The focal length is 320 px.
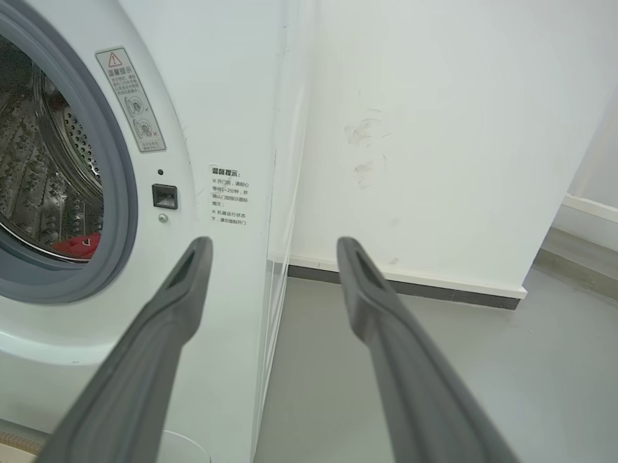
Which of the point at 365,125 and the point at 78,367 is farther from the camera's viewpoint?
the point at 365,125

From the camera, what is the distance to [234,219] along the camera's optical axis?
261mm

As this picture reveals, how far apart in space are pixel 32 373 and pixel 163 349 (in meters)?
0.501

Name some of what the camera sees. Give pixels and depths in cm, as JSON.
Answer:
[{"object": "white wall", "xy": [440, 128], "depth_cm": 80.7}]

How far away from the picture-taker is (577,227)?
4.651ft

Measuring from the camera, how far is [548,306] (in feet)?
3.497

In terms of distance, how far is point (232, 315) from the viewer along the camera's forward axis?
309 mm

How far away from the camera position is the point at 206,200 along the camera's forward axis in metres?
0.253

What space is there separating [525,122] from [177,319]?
3.072 feet

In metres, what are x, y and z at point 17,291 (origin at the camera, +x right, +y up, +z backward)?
(-0.361, -0.075, -0.347)

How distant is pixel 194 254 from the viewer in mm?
97

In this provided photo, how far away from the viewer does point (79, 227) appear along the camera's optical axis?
24.37 inches

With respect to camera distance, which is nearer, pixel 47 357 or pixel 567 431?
pixel 47 357

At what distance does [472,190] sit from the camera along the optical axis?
867mm

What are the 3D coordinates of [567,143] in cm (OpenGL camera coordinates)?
(61.3, 21.0, -80.9)

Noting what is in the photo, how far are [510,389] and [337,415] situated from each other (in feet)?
1.360

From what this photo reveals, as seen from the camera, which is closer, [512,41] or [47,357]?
[47,357]

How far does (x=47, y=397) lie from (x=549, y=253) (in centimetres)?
159.7
